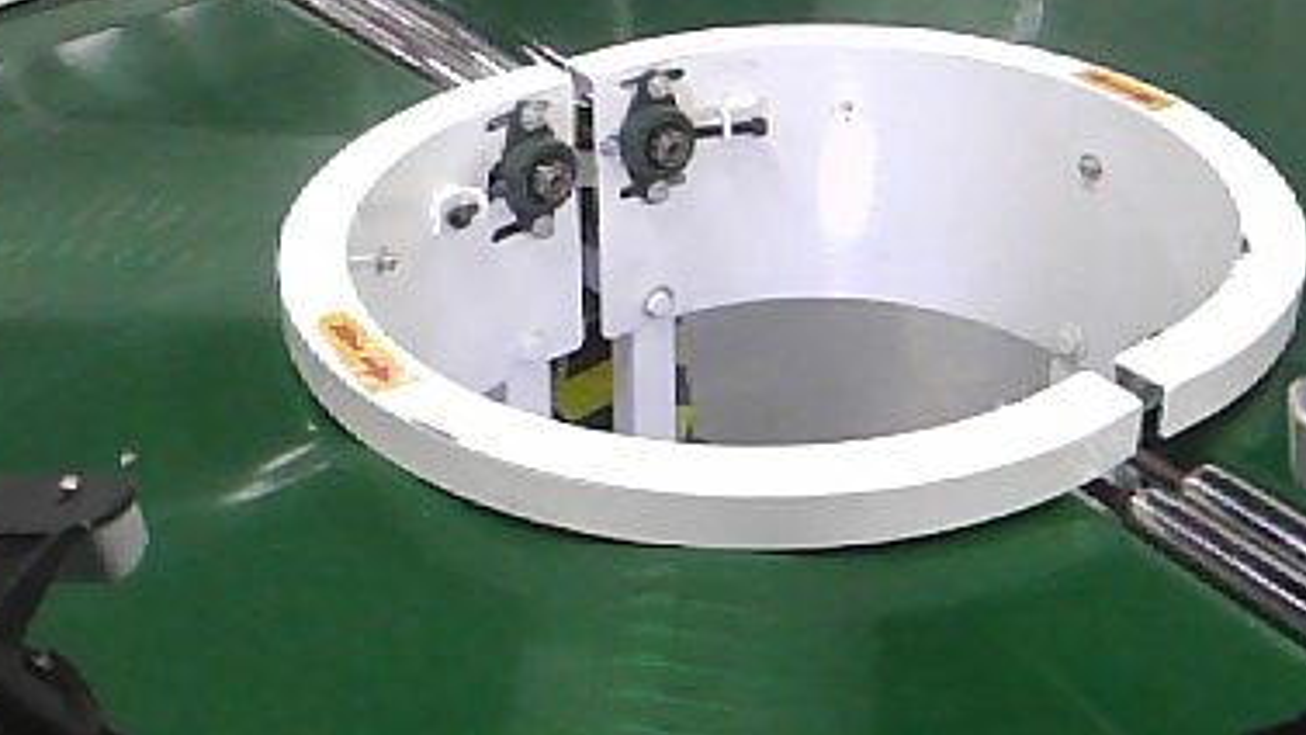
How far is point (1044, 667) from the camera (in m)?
0.756
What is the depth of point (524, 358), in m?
1.298
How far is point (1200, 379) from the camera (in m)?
0.897
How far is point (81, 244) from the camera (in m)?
1.114
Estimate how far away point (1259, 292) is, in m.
0.972
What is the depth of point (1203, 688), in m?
0.755
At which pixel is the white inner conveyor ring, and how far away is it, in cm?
(739, 286), 140.2 cm
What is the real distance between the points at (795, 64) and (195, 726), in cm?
74.3
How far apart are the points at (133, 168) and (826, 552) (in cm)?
65.3
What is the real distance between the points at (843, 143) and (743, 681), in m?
0.675
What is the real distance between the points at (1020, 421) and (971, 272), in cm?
51.7
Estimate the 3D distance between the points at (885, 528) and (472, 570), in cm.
19.9
